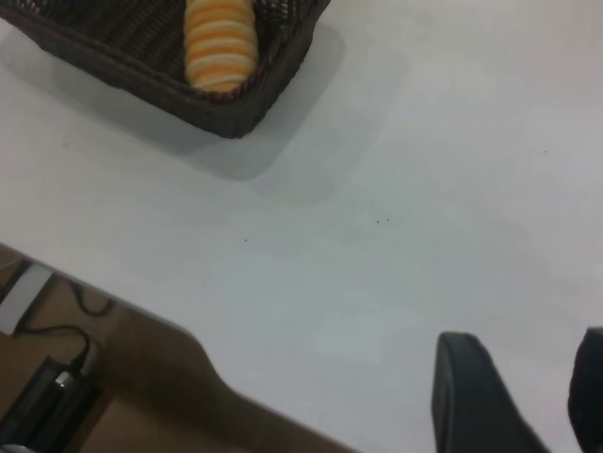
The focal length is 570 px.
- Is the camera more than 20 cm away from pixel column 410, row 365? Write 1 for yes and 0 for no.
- 1
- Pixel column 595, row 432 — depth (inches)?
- Around 4.7 in.
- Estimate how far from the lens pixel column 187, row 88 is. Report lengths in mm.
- It's roughly 416 mm from the lens.
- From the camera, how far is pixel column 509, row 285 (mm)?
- The camera is 448 mm from pixel column 509, row 285.
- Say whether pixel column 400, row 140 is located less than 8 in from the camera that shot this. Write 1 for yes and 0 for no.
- 0
